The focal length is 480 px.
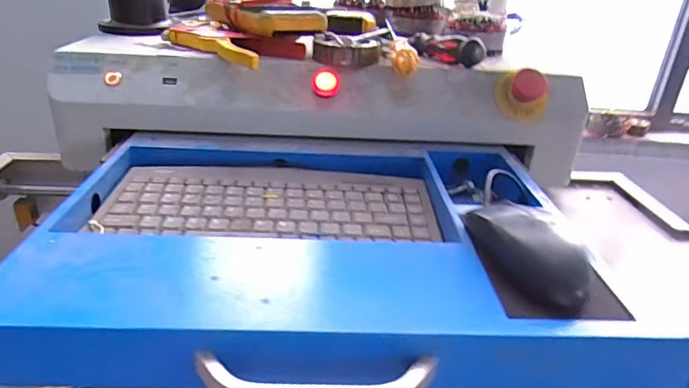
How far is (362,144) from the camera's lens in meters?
0.542

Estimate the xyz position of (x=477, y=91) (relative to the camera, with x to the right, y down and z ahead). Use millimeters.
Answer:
(151, -117, 552)

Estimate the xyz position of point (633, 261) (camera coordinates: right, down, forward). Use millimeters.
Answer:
(331, 77, 554)

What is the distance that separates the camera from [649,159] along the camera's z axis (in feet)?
4.108

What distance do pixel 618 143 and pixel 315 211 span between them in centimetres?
112.3

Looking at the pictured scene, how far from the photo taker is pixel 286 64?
1.787ft

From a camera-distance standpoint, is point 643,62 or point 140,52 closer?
point 140,52

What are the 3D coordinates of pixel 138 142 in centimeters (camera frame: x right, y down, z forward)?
(-21.3, -5.3, 50.1)

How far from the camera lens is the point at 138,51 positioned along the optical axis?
53.7cm

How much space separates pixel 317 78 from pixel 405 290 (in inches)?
10.85

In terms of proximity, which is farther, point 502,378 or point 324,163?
point 324,163

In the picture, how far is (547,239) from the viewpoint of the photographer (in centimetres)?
32.0

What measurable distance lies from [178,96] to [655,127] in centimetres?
131.2

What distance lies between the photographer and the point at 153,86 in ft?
1.707

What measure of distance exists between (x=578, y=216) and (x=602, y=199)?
3.3cm

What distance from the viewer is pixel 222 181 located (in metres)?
0.471

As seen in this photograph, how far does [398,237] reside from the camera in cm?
40.9

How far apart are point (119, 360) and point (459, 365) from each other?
0.673 ft

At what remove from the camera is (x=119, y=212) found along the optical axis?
1.364 feet

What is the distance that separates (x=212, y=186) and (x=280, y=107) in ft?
0.401

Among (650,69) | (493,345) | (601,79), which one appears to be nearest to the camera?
(493,345)

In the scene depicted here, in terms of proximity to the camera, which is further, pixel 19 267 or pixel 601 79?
pixel 601 79

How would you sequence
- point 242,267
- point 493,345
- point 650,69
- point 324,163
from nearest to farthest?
point 493,345 → point 242,267 → point 324,163 → point 650,69
